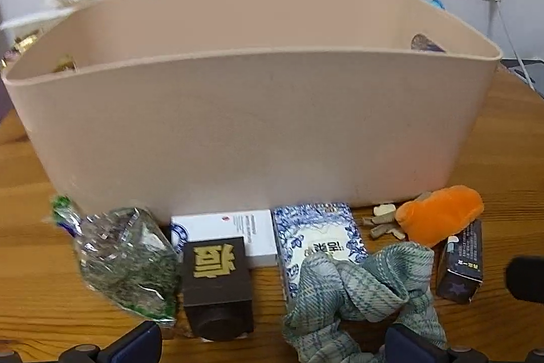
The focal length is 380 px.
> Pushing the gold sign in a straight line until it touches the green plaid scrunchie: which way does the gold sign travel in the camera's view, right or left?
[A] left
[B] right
B
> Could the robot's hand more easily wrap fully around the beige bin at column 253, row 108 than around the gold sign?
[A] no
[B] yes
A
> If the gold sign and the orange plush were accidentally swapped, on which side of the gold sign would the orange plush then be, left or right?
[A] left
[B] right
A
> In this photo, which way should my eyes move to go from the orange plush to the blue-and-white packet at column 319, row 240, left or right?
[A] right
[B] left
B
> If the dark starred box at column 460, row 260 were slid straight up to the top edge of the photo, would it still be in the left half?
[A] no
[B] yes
A
